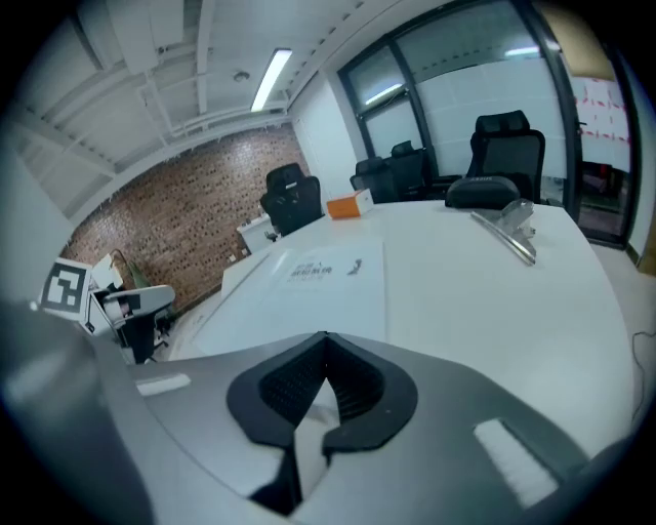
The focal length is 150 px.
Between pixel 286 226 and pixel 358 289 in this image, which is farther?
pixel 286 226

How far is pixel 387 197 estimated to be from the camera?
1.483 metres

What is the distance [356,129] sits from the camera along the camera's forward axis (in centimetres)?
190.6

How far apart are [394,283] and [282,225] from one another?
1188mm

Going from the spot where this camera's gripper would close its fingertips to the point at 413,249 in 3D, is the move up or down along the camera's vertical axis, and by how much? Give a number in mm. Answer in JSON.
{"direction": "up", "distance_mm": 63}

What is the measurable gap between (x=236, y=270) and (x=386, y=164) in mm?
1711

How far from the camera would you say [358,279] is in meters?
0.205

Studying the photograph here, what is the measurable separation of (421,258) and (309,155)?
325.3 cm

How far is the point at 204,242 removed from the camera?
2.170 metres

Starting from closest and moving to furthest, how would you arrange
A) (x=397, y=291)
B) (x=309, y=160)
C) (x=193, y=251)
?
(x=397, y=291), (x=193, y=251), (x=309, y=160)

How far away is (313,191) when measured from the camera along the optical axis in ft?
4.004

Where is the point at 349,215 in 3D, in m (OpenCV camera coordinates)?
(0.070, -0.140, 0.528)

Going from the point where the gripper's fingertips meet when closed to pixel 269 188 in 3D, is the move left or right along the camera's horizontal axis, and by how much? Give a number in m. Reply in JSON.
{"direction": "left", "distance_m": 0.458}

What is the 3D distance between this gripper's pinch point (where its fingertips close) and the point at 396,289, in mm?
103

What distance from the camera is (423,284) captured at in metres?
0.155

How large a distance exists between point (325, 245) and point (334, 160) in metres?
2.522

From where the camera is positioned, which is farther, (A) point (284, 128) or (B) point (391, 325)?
(A) point (284, 128)

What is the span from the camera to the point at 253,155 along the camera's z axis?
7.721ft

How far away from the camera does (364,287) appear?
0.611 ft

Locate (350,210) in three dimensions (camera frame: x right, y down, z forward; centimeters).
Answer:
(7.2, -15.5, 51.3)

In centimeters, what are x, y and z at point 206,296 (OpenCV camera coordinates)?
(-217.7, 72.9, 227.8)

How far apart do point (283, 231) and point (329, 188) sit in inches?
76.25

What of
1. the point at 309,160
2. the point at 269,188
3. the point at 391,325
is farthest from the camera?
the point at 309,160

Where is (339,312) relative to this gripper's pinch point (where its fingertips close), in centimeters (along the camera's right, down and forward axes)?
(1.9, 1.0, 5.9)

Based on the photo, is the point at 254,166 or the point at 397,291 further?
the point at 254,166

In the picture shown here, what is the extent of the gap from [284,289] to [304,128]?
3265mm

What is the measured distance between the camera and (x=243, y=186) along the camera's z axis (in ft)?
7.807
